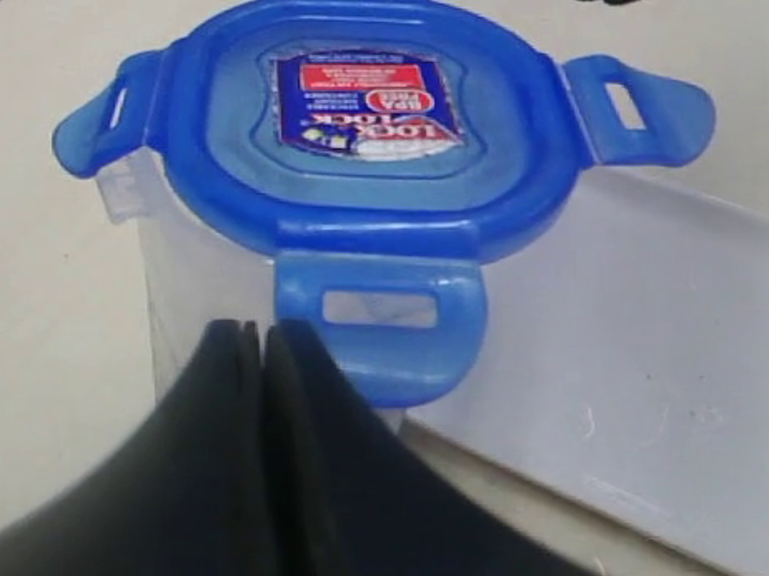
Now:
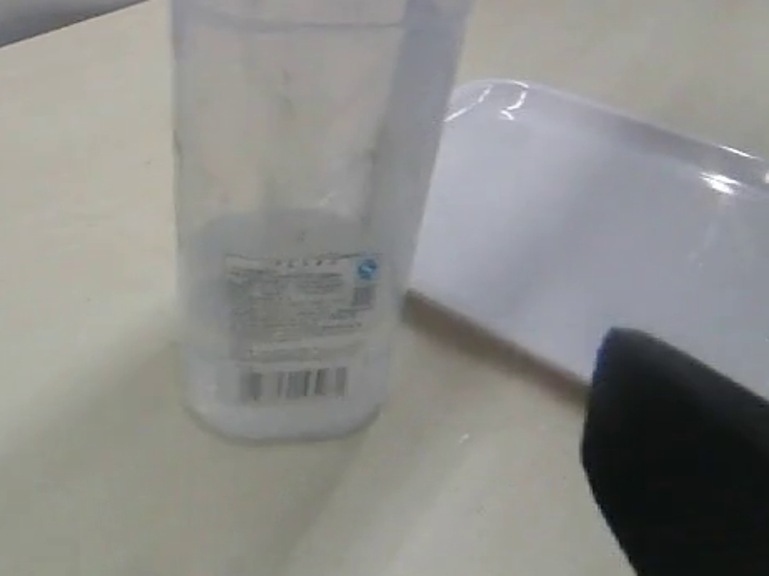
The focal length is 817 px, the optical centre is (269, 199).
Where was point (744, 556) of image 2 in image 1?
out of view
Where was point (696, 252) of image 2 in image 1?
[599, 301]
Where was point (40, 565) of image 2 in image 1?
out of view
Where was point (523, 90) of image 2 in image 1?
hidden
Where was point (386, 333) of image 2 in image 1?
hidden
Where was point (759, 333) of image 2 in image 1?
[661, 389]
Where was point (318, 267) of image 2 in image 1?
hidden
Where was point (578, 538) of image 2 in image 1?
out of view
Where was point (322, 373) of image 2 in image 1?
hidden
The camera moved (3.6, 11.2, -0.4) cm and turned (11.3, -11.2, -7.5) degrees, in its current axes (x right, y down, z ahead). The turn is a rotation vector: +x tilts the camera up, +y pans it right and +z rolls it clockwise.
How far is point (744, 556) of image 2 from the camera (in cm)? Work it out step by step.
In image 1: out of view, so can't triangulate
Depth by eye ≈ 7.5 cm
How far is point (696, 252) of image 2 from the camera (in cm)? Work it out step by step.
In image 1: (599, 301)
Lens distortion: small
Corrected for the turn = (599, 301) rotated by (-11.3, 11.2, 7.5) degrees = (798, 554)
Shift in y = 554 - 252 = 302 px
Pixels from centre = 554 - 199 = 355 px
Depth = (focal length * move down - pixels from centre * move ahead) / shift = (817 * 11.2 - 355 * (-0.4)) / 302 = (9150.4 - (-142)) / 302 = 9292.4 / 302 = 30.8 cm
